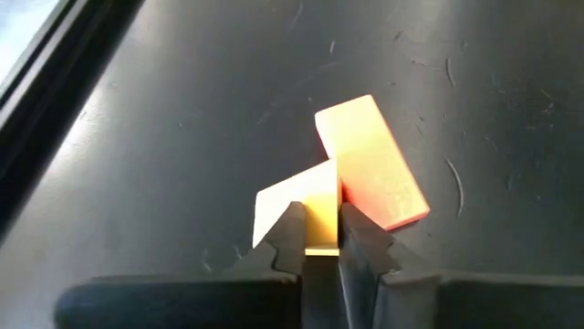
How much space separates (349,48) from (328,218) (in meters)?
0.092

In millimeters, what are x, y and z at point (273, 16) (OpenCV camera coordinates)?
(-11, -81, 159)

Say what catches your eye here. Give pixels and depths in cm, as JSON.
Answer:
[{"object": "small yellow block", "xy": [322, 203], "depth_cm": 10.0}, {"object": "orange bar", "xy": [374, 164], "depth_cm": 11.5}]

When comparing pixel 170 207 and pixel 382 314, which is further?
pixel 170 207

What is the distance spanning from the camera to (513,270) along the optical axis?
0.354 ft

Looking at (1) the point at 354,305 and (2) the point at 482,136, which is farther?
(2) the point at 482,136

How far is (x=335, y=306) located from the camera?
11.1cm

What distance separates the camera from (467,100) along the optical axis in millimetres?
131

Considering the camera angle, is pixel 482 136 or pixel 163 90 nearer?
pixel 482 136

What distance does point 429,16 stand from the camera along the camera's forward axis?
5.81 inches

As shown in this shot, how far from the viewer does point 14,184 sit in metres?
0.143

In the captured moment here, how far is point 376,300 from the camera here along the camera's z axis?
6.5 centimetres

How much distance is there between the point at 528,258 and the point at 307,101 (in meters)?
0.108

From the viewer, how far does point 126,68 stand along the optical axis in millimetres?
159

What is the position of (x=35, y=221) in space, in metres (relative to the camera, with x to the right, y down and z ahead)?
(-0.120, 0.025, 0.136)

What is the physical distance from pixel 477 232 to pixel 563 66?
0.288ft

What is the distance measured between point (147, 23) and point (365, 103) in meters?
0.134

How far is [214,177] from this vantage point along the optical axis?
0.133 metres
